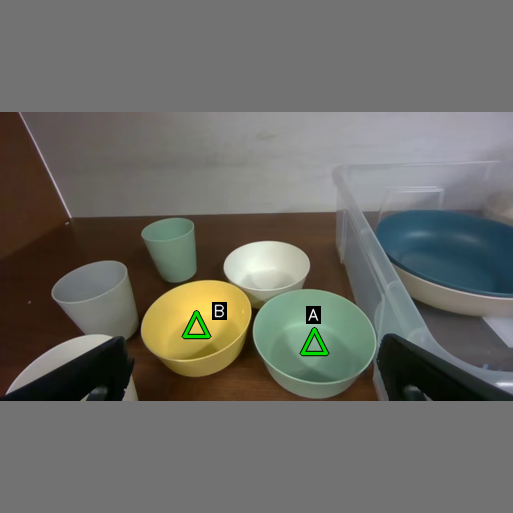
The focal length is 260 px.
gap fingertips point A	23 cm
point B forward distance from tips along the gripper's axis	17 cm
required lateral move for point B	left
